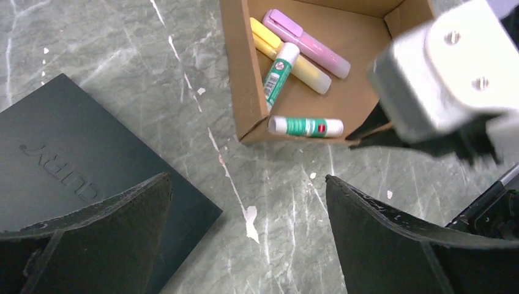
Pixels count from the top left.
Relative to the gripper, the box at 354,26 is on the right.
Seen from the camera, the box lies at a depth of 35.7 centimeters.
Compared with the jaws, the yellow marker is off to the right.
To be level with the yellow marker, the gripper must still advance 16.4 centimeters.
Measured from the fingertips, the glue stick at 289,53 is 16.6 centimeters away.
